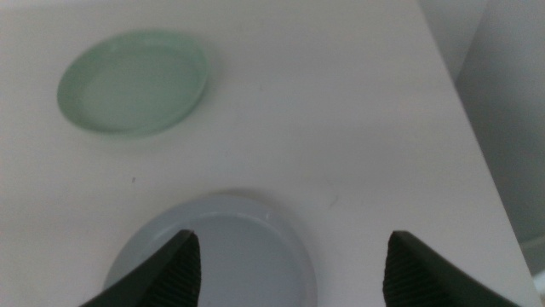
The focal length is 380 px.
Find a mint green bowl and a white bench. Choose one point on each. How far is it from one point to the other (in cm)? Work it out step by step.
Mint green bowl: pixel (133, 82), depth ~ 50.9 cm
White bench: pixel (341, 112), depth ~ 45.8 cm
Gap in the image plane ~ 26.8 cm
Depth gap = 50.9 - 45.8 = 5.1 cm
Total distance = sqrt(gap in the image plane**2 + depth gap**2) = sqrt(26.8**2 + 5.1**2) = 27.3 cm
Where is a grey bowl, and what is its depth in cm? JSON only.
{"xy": [217, 251], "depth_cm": 36.9}
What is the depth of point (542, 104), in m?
0.547
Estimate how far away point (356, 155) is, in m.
0.423
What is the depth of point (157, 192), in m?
0.416
